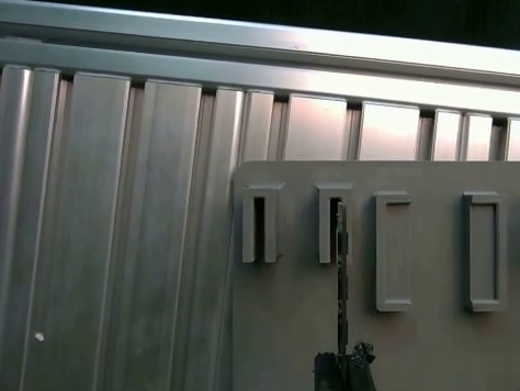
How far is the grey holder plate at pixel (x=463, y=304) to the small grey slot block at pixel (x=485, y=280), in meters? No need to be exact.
~0.02m
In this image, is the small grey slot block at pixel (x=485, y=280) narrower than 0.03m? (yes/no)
yes
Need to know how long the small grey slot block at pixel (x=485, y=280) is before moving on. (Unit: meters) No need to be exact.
~0.06m
